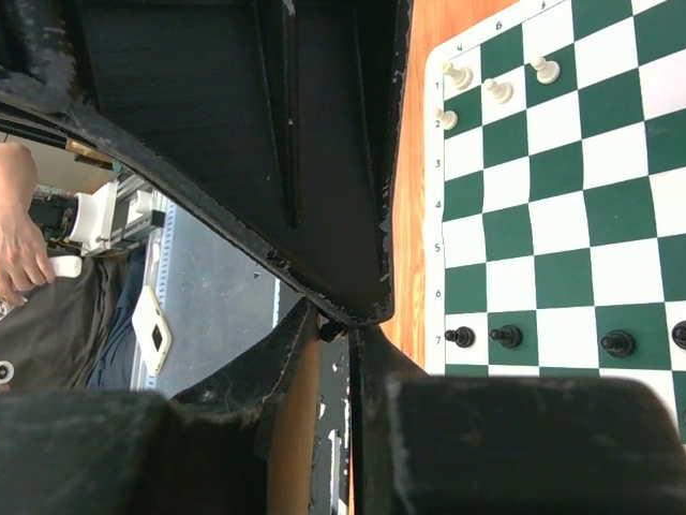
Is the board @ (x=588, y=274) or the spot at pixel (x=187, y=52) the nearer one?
spot at pixel (x=187, y=52)
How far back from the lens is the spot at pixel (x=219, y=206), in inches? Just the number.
3.6
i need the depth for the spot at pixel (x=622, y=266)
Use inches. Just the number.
10.6
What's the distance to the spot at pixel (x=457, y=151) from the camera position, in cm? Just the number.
37.6
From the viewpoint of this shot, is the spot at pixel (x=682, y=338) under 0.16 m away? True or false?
False
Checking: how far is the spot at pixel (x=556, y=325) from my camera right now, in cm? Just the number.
29.2
